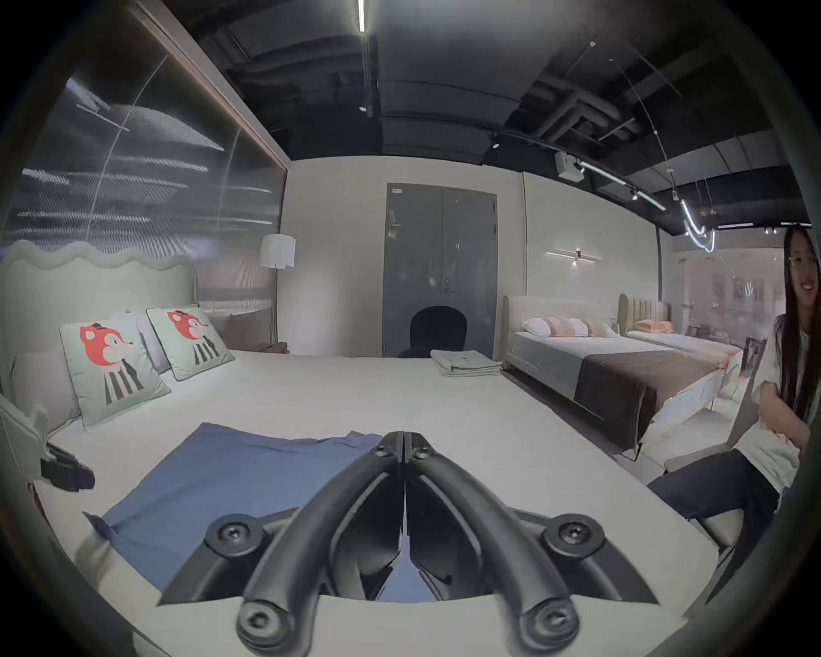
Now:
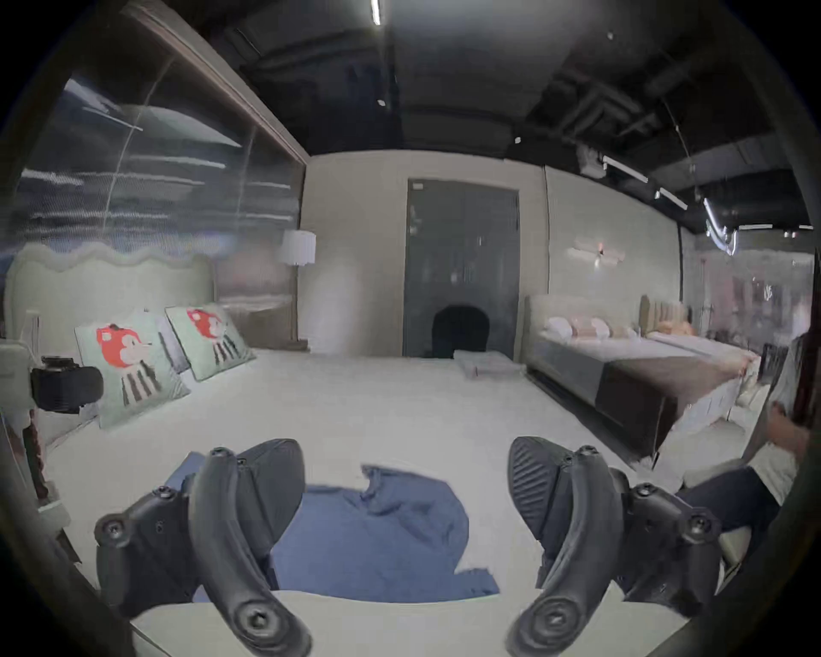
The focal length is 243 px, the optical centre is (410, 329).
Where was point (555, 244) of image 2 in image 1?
[533, 246]
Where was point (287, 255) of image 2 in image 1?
[267, 258]
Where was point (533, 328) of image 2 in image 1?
[512, 327]
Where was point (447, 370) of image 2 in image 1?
[425, 368]
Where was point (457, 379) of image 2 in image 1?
[435, 376]
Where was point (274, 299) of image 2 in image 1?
[254, 302]
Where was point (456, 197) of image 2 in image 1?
[434, 201]
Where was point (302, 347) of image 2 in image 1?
[281, 350]
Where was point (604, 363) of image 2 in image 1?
[582, 359]
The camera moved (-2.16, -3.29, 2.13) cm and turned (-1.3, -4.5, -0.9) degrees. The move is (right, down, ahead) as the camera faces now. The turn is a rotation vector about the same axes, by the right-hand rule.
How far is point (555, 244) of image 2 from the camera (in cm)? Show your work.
Match in image 1: (533, 246)
Lens distortion: too large to triangulate
Depth by eye ~ 276.3 cm
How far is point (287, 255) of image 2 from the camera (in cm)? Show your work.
Match in image 1: (267, 258)
Lens distortion: too large to triangulate
Depth by eye ~ 204.8 cm
